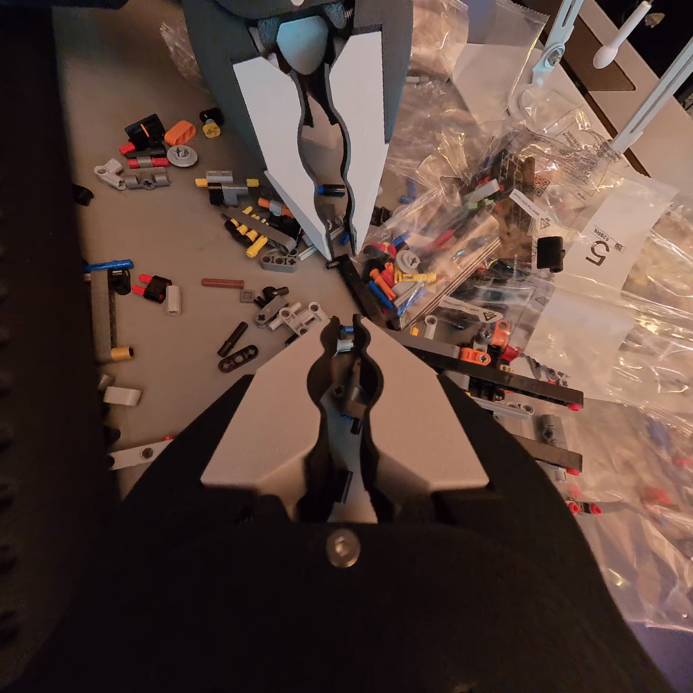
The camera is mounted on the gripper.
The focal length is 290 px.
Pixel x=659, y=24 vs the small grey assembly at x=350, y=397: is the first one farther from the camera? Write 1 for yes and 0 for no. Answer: 1
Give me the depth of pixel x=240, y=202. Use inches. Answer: Close to 8.0 in.
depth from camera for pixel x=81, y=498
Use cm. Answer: Its depth is about 12.1 cm.
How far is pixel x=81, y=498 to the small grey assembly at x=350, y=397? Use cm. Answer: I get 12.4 cm.
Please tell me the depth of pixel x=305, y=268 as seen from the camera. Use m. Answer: 0.197 m from the camera.
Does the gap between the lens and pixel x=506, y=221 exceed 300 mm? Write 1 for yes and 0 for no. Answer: 0
